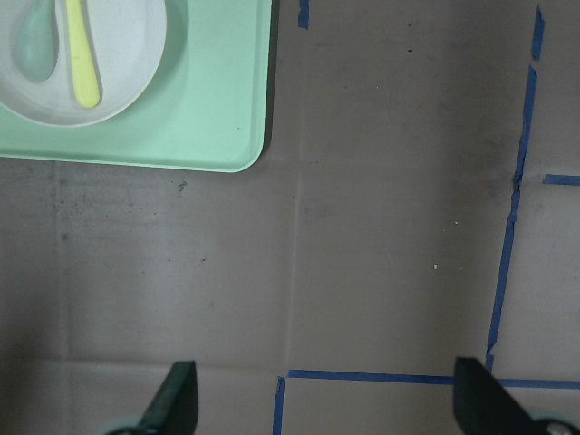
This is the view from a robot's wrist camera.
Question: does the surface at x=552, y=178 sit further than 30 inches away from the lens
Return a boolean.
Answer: False

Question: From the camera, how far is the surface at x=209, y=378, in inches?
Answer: 18.9 inches.

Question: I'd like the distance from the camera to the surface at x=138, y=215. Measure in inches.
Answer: 17.5 inches.

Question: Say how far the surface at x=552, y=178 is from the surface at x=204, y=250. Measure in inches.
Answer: 14.9 inches.

